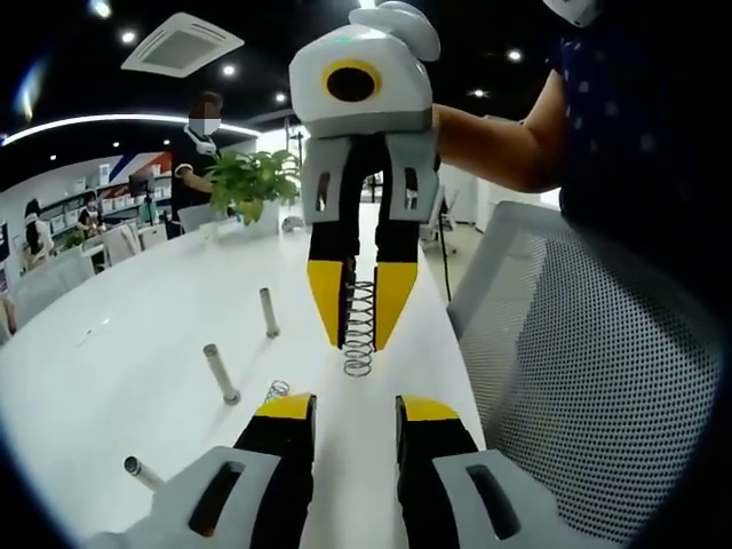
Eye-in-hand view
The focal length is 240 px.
(1) Work out how far the spot at pixel (235, 135) is from the camera's viewpoint. (Unit: cm)
Solution: 407.2 centimetres
(2) I'd like to know the distance between the spot at pixel (243, 323) and the spot at pixel (245, 189). (Unit: cm)
Solution: 57.6 centimetres
(3) Estimate the camera's range to the spot at pixel (386, 281). (Unit: cm)
Solution: 11.9 centimetres
(4) The spot at pixel (430, 133) closer than the spot at pixel (224, 400)?
Solution: yes
(5) How far is the spot at pixel (430, 133) from the spot at pixel (224, 400)? (Unit: cm)
Solution: 25.6 centimetres
(6) Camera distance of the spot at pixel (243, 323)? (Unit: cm)
Solution: 28.8 centimetres
(7) camera to the spot at pixel (245, 189) longer than camera to the spot at pixel (344, 257)?
Solution: yes
(8) The spot at pixel (344, 257) and the spot at pixel (386, 281): distance? (Unit: cm)
Solution: 2.5 centimetres
